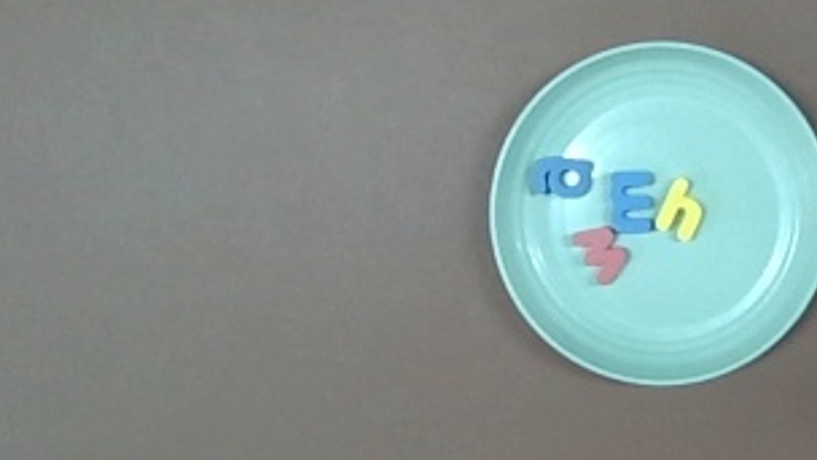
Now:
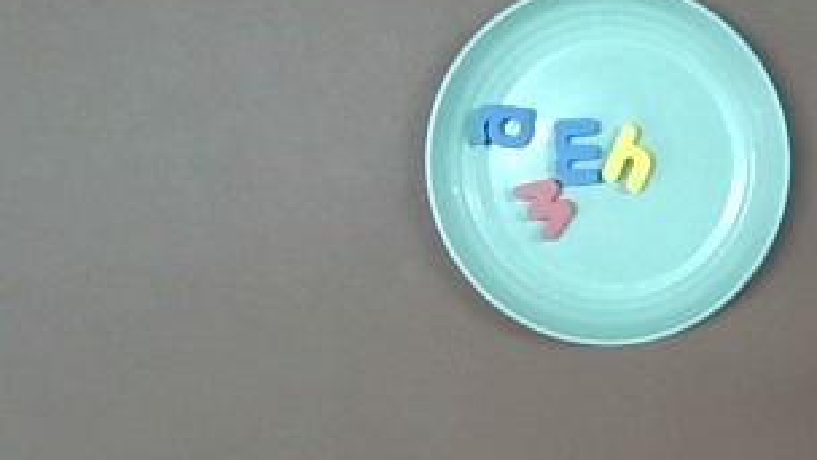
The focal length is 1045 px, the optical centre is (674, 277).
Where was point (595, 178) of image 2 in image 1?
[648, 227]
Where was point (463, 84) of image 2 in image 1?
[526, 137]
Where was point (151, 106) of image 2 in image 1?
[234, 154]
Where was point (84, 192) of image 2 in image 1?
[170, 233]
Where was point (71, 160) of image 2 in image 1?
[159, 203]
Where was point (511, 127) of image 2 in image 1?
[571, 178]
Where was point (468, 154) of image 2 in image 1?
[530, 203]
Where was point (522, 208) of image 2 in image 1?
[579, 254]
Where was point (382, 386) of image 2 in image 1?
[444, 418]
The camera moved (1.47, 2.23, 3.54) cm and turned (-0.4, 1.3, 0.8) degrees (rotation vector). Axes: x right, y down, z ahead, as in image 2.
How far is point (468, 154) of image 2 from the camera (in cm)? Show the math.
Match in image 1: (530, 203)
Lens distortion: small
With the camera's turn undone = (530, 203) rotated by (0.4, -1.3, -0.8) degrees = (505, 198)
Disparity in y = 198 - 154 = 44 px
Pixels from centre = 198 - 277 = -79 px
Depth = (focal length * move down - pixels from centre * move ahead) / disparity = (1045 * 2.23 - (-79) * 3.54) / 44 = (2330.35 - (-279.66)) / 44 = 2610.01 / 44 = 59.3 cm
